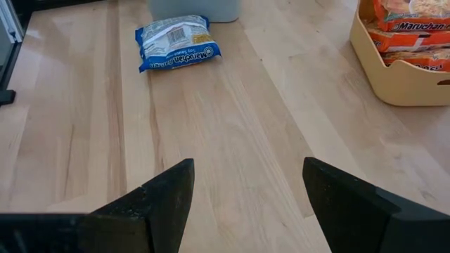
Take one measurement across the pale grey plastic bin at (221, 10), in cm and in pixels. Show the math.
Physical span ≈ 17.5 cm
Edges: (150, 11), (239, 11)
Span in pixels = 239 − 150 = 89 px
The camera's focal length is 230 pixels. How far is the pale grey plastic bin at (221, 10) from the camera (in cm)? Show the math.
Distance from the camera = focal length × physical span / span in pixels = 230 × 17.5 / 89 = 45.2 cm
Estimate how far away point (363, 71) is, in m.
0.37
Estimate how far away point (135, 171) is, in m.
0.28
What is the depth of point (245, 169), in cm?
28.0
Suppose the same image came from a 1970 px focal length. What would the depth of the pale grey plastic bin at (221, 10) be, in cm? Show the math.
Distance from the camera = focal length × physical span / span in pixels = 1970 × 17.5 / 89 = 387.4 cm
